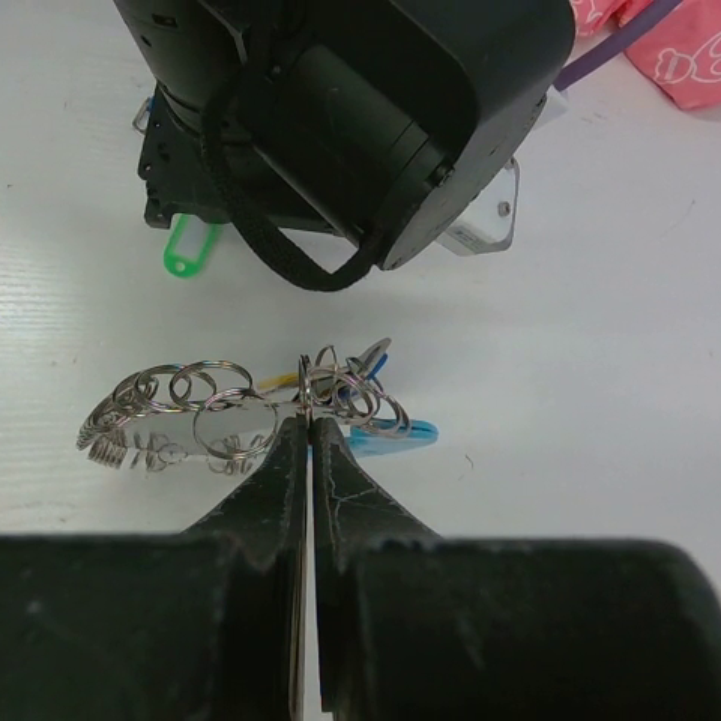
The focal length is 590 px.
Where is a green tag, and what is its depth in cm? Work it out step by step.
Location: (191, 244)
Edges: (171, 237), (207, 255)
Apparent size = sqrt((207 - 171)**2 + (255 - 237)**2) = 40 px
Actual size ~ 2.3 cm
Distance from the camera = focal length * actual size / apparent size = 590 * 2.3 / 40 = 33.9 cm
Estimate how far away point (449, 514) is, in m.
0.36
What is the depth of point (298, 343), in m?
0.35
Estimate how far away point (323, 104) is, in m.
0.13
